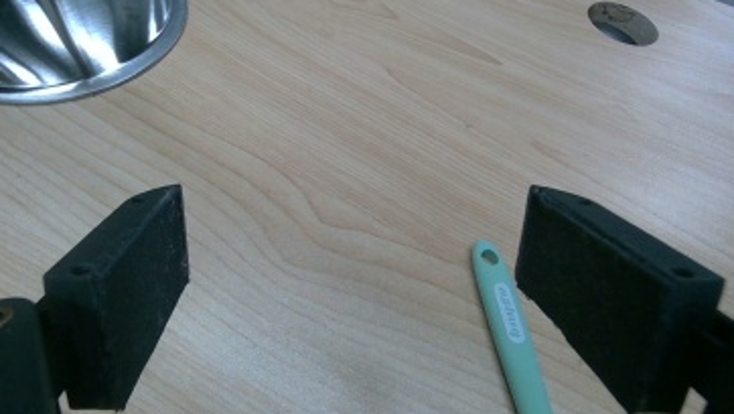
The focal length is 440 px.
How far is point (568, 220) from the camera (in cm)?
8.3
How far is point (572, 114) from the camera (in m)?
0.25
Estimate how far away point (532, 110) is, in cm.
25.3
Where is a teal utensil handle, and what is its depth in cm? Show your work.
Location: (501, 301)
Opposite edges: (493, 338), (526, 328)
Size in the image = √((526 - 493)² + (338 - 328)²) = 34 px
Real size ≈ 1.4 cm
Distance = focal length · real size / size in the image = 440 · 1.4 / 34 = 18.1 cm
